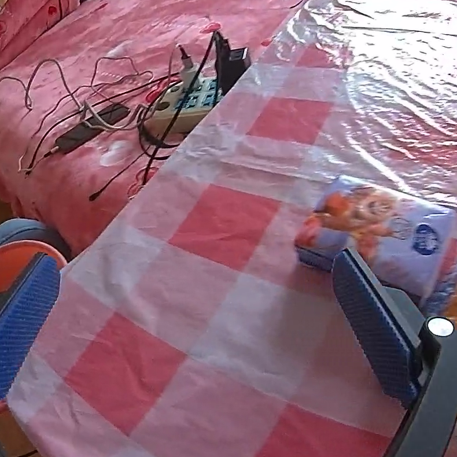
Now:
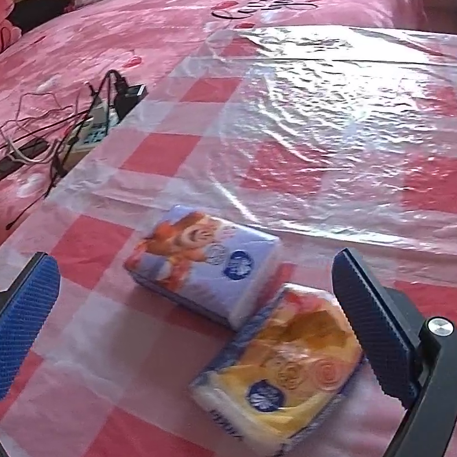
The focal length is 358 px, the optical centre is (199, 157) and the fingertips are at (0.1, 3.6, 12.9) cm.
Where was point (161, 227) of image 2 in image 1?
[332, 198]
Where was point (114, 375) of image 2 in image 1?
[283, 369]
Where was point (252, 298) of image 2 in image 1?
[437, 274]
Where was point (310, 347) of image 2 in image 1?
out of view
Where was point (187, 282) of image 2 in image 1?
[377, 259]
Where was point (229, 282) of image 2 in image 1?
[420, 258]
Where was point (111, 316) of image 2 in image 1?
[271, 300]
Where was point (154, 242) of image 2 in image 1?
[328, 215]
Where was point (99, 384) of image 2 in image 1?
[265, 381]
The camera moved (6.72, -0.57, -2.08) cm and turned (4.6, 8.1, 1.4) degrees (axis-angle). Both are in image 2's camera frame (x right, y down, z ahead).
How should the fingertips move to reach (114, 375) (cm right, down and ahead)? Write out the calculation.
Match in image 1: (283, 369)
Lens distortion: too large to triangulate
Depth by eye ≈ 16.0 cm
Right of the camera ≈ -4.5 cm
Down from the camera ≈ 11.6 cm
From the fingertips = (right, down, depth) − fingertips = (-4.5, 11.6, 16.0) − (0.1, 3.6, 12.9) = (-4.6, 8.0, 3.1) cm
Would the fingertips close on that exact spot? no
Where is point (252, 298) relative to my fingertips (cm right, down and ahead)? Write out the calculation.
Match in image 1: (437, 274)
Lens distortion: too large to triangulate
Depth by eye ≈ 16.1 cm
Right of the camera ≈ 2.5 cm
Down from the camera ≈ 6.8 cm
From the fingertips = (right, down, depth) − fingertips = (2.5, 6.8, 16.1) − (0.1, 3.6, 12.9) = (2.4, 3.2, 3.2) cm
Would the fingertips close on that exact spot? no
